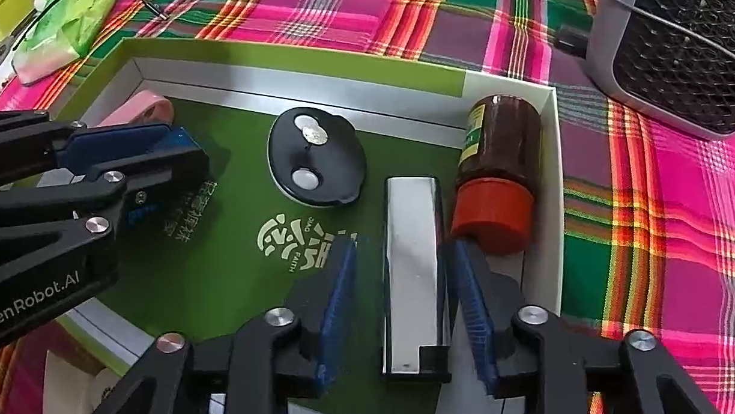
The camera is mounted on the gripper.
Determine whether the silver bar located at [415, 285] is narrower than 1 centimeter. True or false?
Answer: false
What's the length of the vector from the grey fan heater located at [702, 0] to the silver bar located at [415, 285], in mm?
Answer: approximately 174 millimeters
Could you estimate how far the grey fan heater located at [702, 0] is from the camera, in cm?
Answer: approximately 11.5 centimeters
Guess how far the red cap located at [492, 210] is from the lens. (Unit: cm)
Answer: approximately 11.5 centimeters
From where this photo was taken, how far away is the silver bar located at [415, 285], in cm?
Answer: approximately 11.7 centimeters
